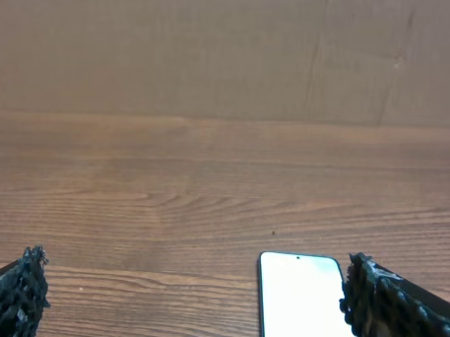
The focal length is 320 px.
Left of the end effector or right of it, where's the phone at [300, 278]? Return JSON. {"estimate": "right"}
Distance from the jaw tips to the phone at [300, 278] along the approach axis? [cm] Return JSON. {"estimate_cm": 14.5}
